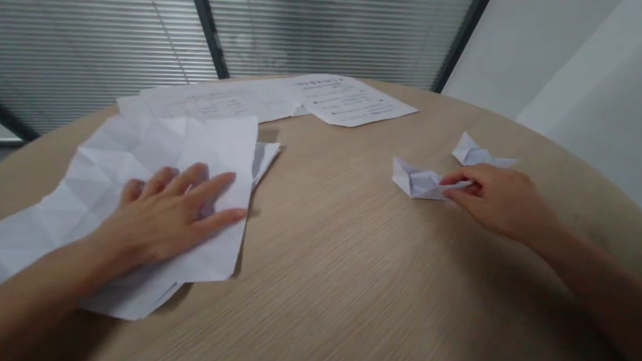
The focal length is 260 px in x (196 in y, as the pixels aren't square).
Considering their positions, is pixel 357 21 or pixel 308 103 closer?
pixel 308 103

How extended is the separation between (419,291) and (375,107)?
440 mm

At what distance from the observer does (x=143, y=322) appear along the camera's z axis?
20.9 cm

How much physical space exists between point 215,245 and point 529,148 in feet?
1.658

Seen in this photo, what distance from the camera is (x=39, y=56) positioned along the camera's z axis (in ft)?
3.331

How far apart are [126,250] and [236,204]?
0.111 meters

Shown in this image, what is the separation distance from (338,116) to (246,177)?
0.814 ft

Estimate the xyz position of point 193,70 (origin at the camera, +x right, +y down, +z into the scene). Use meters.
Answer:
(-0.557, -0.644, 1.142)

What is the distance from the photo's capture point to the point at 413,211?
31.0cm

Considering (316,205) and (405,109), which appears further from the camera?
(405,109)

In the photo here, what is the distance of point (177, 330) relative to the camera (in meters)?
0.205

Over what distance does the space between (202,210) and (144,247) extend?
7.5 centimetres

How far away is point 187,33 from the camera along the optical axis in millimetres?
1001

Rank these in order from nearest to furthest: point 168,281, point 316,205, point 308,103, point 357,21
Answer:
point 168,281 < point 316,205 < point 308,103 < point 357,21

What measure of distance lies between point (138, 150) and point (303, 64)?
1.185m

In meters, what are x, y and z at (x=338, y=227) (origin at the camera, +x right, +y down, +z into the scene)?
(0.020, 0.070, 0.287)

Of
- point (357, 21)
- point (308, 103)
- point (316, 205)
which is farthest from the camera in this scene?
point (357, 21)

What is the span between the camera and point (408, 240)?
277 mm

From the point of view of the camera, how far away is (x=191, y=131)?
0.371 meters

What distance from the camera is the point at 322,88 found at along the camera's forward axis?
0.573 m

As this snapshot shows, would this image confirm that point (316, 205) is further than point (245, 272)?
Yes

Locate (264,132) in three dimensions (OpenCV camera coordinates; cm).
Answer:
(-9.3, -10.8, 43.1)

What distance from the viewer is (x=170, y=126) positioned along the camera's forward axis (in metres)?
0.376
